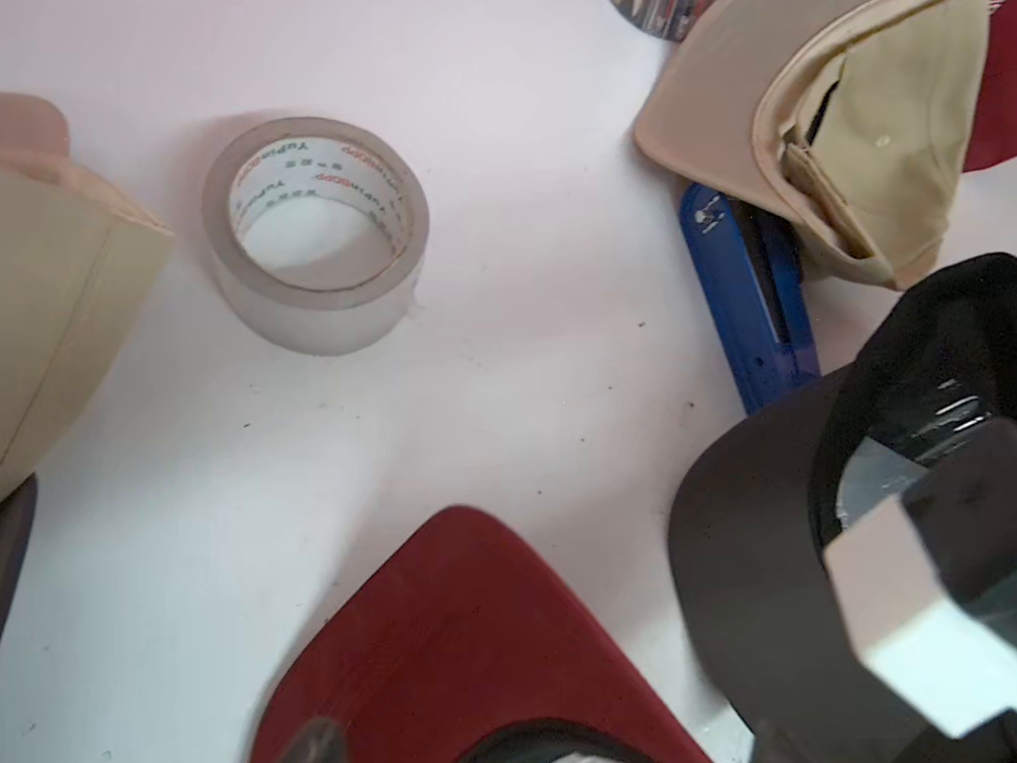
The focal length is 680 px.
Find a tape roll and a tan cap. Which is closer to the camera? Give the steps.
Tape roll: pixel (302, 307), depth ≈ 29.2 cm
Tan cap: pixel (812, 101), depth ≈ 42.2 cm
Compare the depths: 29.2 < 42.2
Answer: tape roll
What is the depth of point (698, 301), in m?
0.416
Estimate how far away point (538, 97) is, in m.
0.439
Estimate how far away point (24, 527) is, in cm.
24.4
